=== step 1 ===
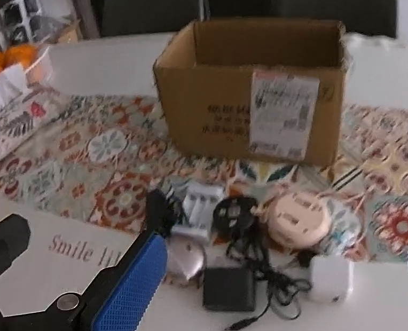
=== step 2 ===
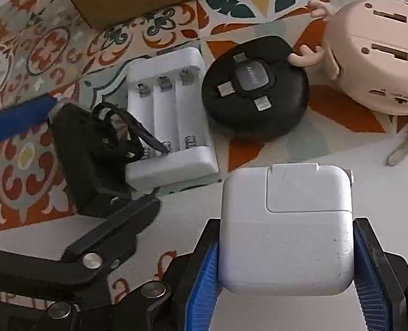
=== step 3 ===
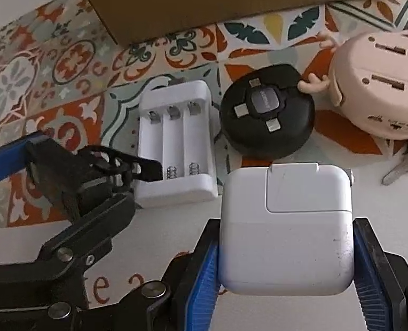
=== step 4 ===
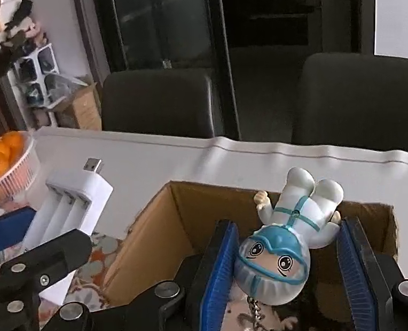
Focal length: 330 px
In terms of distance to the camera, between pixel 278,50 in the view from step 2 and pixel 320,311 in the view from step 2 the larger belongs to pixel 278,50 in the view from step 2.
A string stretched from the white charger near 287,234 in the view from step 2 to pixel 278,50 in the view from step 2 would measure 9.8 cm.
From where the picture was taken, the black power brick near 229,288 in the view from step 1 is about 31.7 cm away.
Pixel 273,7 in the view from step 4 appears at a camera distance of 300.6 cm.
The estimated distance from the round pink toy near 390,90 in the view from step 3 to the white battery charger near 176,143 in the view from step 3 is 12.7 cm.
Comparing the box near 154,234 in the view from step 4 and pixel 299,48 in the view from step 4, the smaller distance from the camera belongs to the box near 154,234 in the view from step 4.
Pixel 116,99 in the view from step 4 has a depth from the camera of 87.2 cm.
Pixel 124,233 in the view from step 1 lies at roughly 42.2 cm from the camera.
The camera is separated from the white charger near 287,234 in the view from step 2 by 9.8 cm.
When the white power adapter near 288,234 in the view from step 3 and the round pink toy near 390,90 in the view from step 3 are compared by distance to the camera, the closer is the white power adapter.
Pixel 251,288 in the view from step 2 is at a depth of 9.7 cm.
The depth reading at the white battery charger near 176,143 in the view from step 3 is 20.1 cm.
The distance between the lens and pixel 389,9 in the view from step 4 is 103.2 cm.
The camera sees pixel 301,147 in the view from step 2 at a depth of 16.1 cm.
